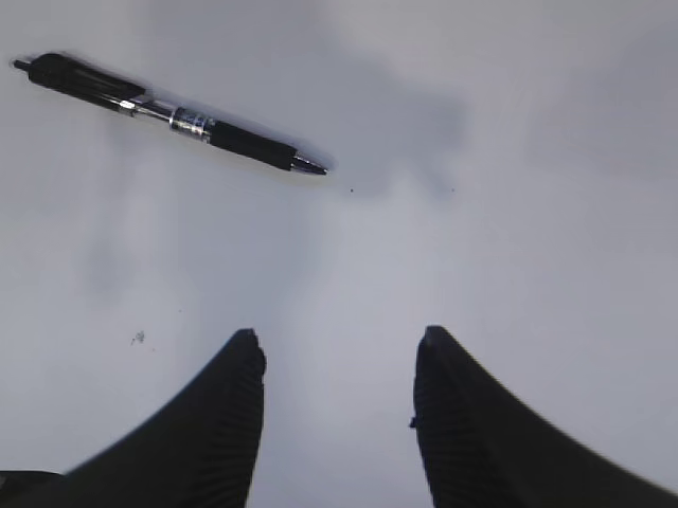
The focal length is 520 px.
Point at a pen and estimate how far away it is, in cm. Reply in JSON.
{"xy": [55, 71], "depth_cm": 23.3}
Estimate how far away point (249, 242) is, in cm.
25.1
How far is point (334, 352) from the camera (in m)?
0.259
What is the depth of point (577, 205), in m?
0.244
